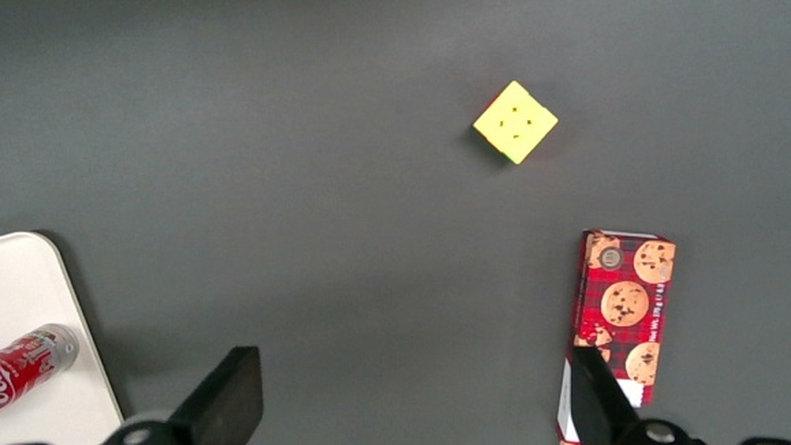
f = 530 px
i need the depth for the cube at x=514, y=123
That's 48.3 centimetres.
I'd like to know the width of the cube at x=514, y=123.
Approximately 5.5 centimetres.
